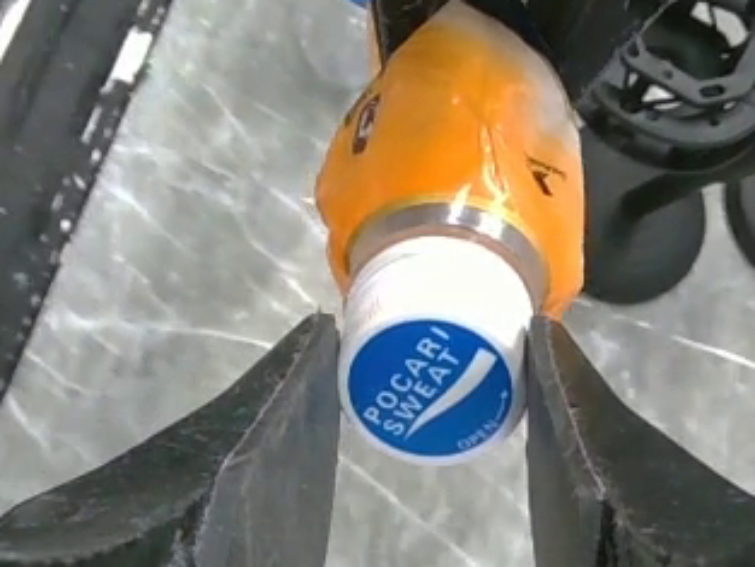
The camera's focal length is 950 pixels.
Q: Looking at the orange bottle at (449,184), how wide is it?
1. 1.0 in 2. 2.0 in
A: 2
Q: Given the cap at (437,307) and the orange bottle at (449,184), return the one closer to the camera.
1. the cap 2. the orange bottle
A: 1
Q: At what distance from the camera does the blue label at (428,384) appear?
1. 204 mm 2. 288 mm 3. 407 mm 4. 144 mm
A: 4
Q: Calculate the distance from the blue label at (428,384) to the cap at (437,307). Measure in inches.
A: 0.5 in
